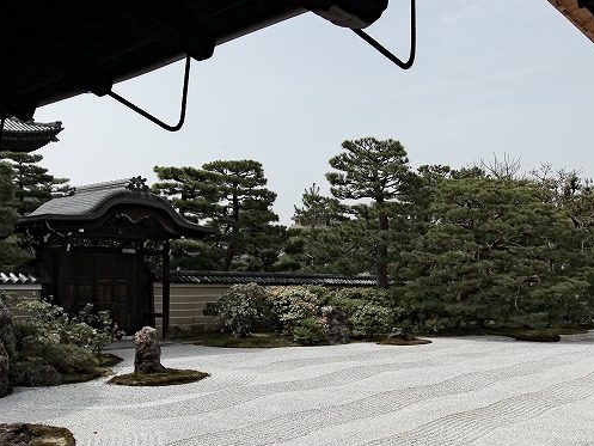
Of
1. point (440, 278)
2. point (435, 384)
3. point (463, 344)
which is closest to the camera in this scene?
point (435, 384)

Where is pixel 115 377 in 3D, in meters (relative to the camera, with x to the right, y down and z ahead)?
(-2.73, 2.34, 9.45)

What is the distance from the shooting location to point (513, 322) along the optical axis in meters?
16.9

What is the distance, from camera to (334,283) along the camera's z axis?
789 inches

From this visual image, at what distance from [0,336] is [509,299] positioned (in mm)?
12920

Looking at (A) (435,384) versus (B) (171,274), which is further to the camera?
(B) (171,274)

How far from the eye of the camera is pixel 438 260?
55.5 feet

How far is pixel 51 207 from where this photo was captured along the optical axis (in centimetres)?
1573

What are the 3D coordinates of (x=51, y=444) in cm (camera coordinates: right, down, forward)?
(-221, 200, 562)

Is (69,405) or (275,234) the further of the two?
(275,234)

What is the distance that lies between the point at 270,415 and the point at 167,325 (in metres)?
8.81

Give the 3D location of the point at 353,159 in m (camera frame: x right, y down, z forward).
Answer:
(1.70, -1.83, 19.24)

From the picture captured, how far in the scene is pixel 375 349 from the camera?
43.5 ft

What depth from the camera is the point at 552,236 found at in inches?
689

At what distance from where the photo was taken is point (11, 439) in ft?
18.3

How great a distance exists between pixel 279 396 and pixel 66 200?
33.9 feet

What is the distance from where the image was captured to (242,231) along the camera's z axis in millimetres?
21579

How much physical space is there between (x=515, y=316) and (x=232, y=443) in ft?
41.7

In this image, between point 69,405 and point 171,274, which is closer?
point 69,405

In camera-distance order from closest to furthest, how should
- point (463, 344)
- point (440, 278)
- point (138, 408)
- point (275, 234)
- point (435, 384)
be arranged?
point (138, 408) → point (435, 384) → point (463, 344) → point (440, 278) → point (275, 234)

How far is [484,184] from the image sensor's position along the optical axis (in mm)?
17520

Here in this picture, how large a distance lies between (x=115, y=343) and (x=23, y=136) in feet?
17.1

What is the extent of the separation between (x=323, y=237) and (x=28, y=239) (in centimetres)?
793
